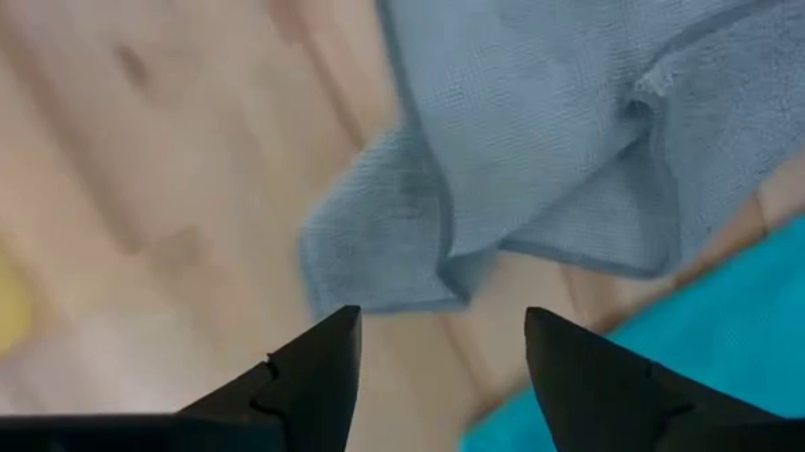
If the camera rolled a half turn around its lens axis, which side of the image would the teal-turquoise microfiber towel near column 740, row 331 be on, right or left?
Left.
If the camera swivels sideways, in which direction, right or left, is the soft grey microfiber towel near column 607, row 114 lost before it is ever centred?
Left.
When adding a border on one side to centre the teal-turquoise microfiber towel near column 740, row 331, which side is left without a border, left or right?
Left.
